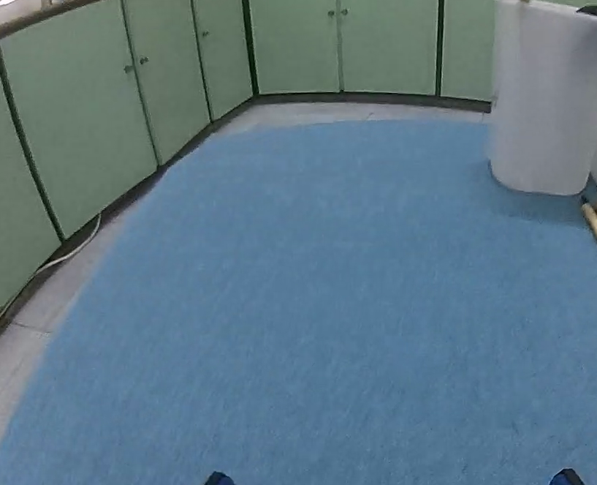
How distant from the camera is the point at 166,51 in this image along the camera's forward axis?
160.3cm

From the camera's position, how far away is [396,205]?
25.7 centimetres

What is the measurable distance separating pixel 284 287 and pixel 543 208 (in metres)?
0.161

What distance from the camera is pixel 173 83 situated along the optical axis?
66.44 inches

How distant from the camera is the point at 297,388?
15.9 centimetres

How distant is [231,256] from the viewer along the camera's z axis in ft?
0.774

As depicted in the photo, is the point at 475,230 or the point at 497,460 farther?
the point at 475,230

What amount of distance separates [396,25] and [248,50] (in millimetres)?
751

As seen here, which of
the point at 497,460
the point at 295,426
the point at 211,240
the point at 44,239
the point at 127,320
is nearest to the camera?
the point at 497,460

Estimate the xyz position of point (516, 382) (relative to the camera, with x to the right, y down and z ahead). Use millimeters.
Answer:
(79, 49, 144)

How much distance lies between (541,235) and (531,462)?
0.457 ft

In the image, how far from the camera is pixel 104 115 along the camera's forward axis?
1.388m

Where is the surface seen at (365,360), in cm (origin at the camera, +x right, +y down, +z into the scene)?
(2.5, 4.5, 16.5)

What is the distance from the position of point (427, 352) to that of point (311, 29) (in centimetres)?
217.0

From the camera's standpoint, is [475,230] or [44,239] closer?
[475,230]

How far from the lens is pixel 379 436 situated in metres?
0.136

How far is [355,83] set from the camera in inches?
83.68

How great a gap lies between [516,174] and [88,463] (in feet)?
0.896

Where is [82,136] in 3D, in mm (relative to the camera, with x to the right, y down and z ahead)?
(-707, -376, 1319)

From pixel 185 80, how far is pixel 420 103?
3.535 feet

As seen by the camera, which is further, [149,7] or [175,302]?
[149,7]

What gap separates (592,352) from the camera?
14.9 cm

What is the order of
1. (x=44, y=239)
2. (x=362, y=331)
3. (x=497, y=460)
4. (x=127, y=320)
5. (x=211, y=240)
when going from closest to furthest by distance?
(x=497, y=460)
(x=362, y=331)
(x=127, y=320)
(x=211, y=240)
(x=44, y=239)
